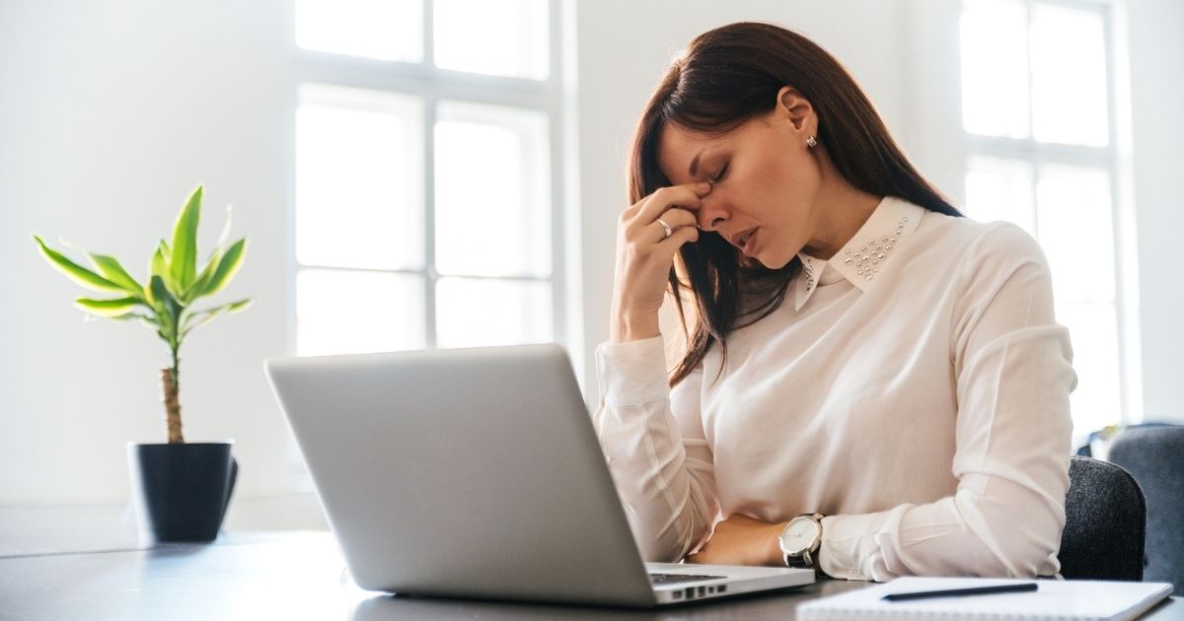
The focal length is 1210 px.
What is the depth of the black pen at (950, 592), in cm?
83.8
